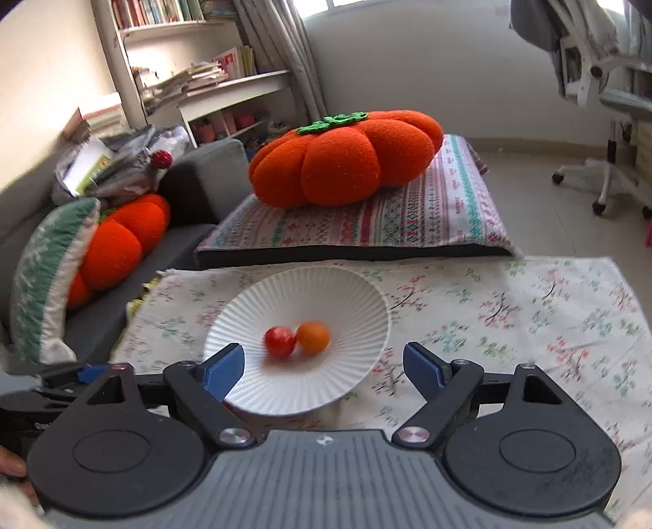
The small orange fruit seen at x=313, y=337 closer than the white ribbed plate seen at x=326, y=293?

yes

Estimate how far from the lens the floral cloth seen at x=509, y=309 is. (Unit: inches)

12.3

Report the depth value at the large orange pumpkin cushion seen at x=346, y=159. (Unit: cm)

40.3

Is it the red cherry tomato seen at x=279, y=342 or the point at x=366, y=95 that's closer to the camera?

red cherry tomato seen at x=279, y=342

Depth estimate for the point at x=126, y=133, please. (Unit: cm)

75.2

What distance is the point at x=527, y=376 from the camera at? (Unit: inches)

2.9

